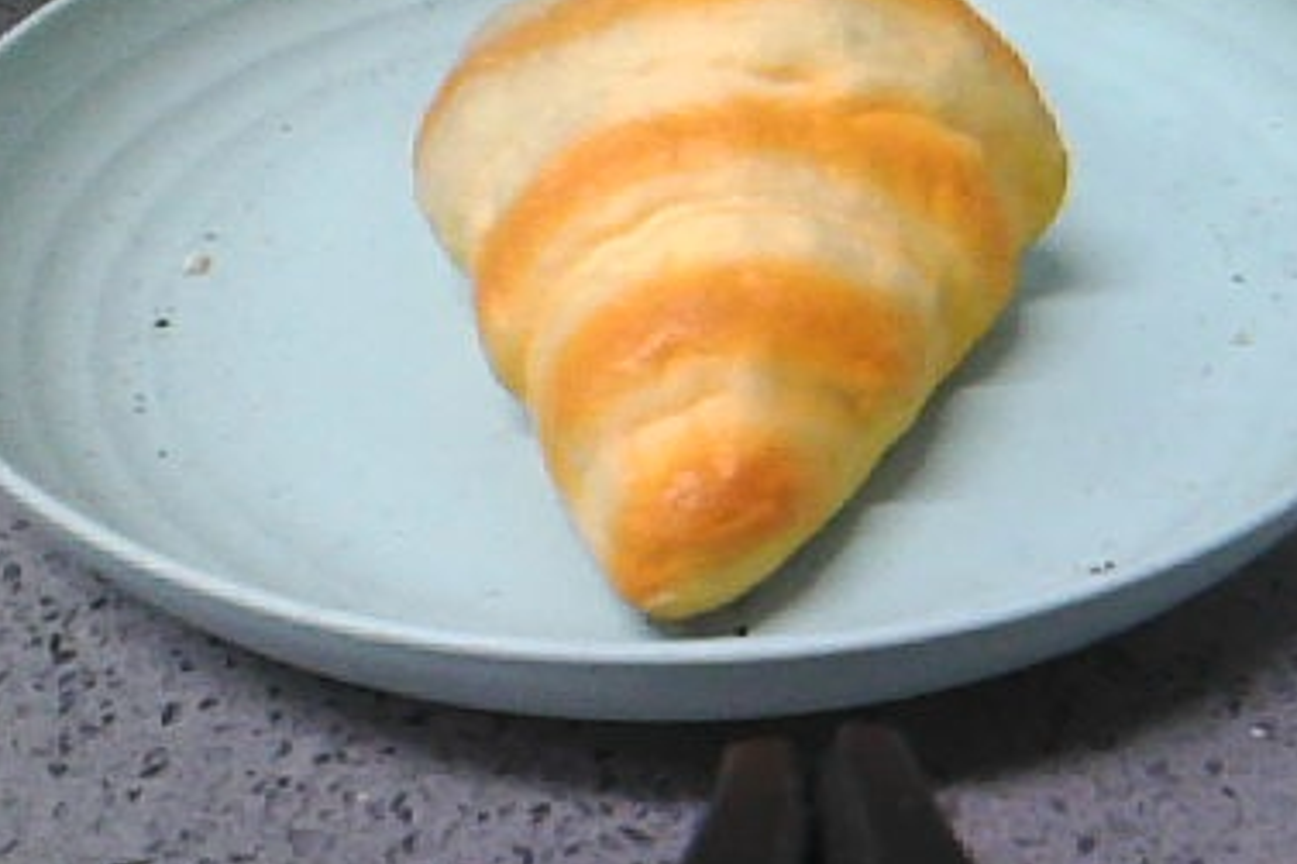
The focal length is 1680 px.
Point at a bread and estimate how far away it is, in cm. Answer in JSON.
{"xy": [737, 225], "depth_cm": 19.3}
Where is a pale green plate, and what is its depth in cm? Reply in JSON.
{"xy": [166, 304], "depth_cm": 23.7}
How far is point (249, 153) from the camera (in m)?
0.267
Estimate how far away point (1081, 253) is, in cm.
25.2
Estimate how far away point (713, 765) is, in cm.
17.9
